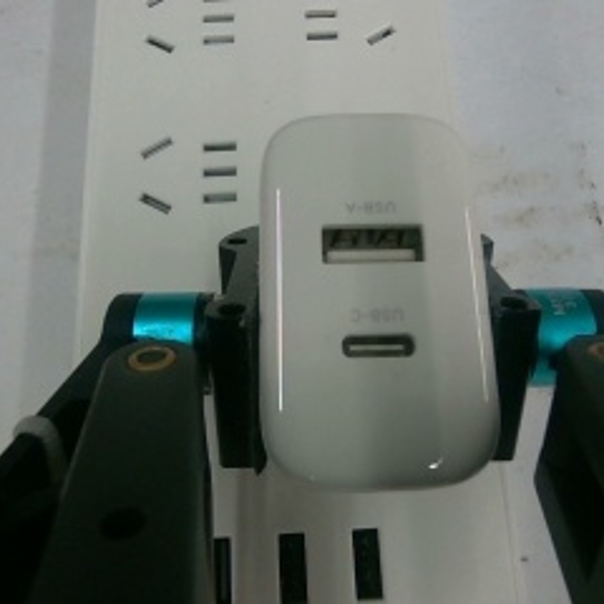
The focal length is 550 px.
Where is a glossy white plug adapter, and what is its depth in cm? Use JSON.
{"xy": [378, 401], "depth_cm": 7.4}
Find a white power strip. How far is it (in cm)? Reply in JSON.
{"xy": [212, 69], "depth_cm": 13.0}
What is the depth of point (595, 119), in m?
0.162
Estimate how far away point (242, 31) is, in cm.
13.3
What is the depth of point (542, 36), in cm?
17.0
